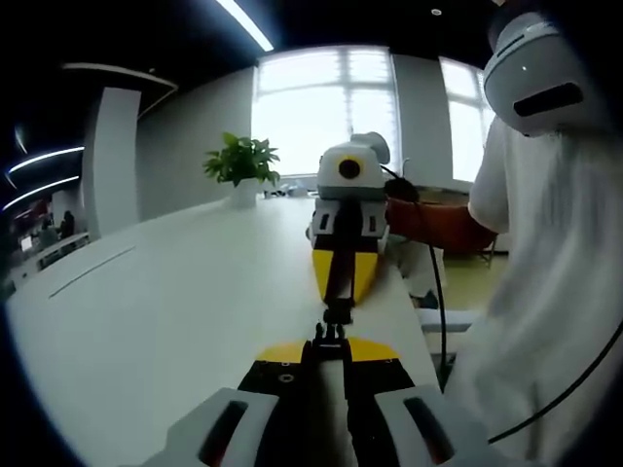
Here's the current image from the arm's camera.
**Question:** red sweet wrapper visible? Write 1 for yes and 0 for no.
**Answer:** 0

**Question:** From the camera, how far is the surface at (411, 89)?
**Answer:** approximately 1.74 meters

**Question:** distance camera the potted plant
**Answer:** approximately 0.82 meters

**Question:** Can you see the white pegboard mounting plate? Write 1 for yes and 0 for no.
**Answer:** 0

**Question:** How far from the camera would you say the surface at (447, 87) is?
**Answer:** approximately 1.63 meters

